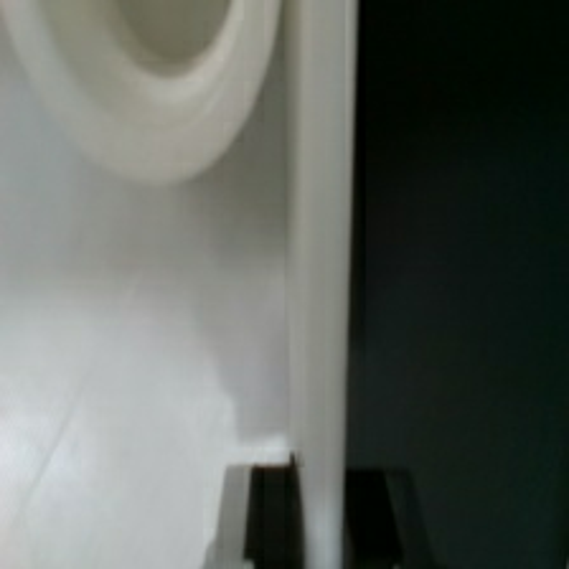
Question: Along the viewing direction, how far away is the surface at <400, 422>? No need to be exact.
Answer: 12 centimeters.

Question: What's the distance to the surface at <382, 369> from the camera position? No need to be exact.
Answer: 12 centimeters.

